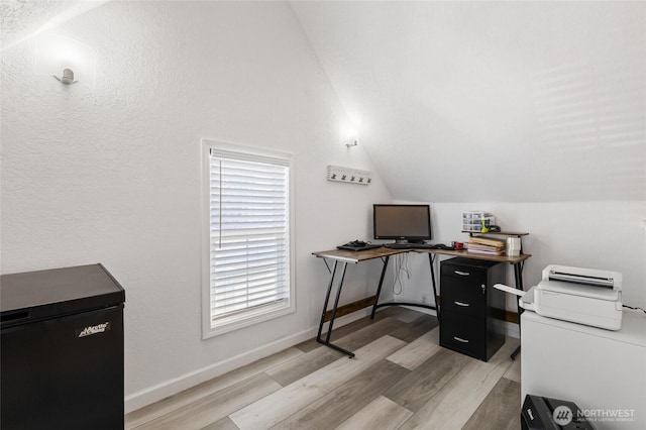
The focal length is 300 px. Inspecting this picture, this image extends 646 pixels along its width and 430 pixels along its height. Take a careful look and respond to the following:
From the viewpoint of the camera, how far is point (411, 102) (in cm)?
279

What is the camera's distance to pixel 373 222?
11.7 ft

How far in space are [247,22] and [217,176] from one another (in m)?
1.30

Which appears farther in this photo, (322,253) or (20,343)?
(322,253)

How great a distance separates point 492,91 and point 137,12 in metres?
2.55

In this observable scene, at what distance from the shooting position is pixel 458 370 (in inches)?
93.8

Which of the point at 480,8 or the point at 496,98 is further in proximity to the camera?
the point at 496,98

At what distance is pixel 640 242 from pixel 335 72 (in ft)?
9.76

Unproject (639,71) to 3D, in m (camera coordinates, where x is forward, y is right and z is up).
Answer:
(1.79, 1.88, 0.86)

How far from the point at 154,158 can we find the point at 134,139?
157mm

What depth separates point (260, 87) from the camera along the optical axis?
2.55m

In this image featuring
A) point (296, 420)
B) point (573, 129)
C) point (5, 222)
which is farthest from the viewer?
point (573, 129)

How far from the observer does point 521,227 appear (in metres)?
2.98

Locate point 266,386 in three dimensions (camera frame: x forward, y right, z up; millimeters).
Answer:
(2180, -406, -1241)

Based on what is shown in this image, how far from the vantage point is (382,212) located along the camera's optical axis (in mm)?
3564

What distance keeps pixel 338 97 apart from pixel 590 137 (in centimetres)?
218

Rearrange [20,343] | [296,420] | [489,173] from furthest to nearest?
[489,173] → [296,420] → [20,343]

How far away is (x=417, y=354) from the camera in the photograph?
2645 millimetres

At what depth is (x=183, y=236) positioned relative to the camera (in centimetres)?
212

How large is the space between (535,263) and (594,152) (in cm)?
114

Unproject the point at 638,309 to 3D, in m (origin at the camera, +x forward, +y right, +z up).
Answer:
(2.36, 2.47, -0.74)

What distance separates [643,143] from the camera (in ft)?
6.80
